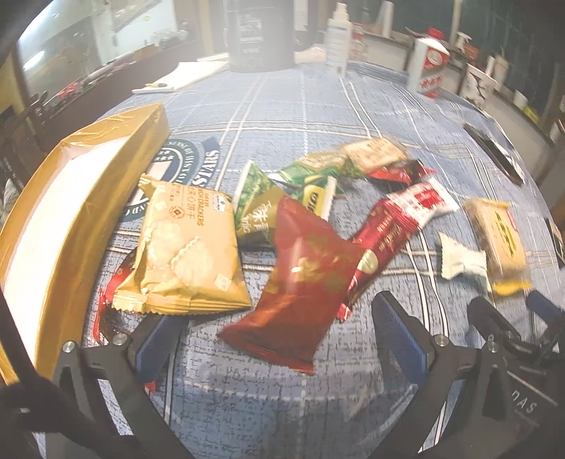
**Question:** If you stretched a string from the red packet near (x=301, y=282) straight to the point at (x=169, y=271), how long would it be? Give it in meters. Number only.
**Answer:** 0.058

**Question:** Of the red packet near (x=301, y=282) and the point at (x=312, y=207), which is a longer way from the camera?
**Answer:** point at (x=312, y=207)

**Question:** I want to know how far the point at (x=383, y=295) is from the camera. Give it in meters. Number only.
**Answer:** 0.098

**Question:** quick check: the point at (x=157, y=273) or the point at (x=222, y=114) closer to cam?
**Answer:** point at (x=157, y=273)

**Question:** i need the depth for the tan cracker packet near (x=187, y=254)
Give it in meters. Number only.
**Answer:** 0.094

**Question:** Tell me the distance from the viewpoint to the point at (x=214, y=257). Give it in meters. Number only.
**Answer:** 0.100

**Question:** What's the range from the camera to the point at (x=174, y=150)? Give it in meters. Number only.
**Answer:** 0.196

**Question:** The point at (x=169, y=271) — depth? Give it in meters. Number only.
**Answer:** 0.088

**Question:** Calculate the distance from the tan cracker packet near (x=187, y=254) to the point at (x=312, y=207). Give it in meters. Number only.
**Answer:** 0.064

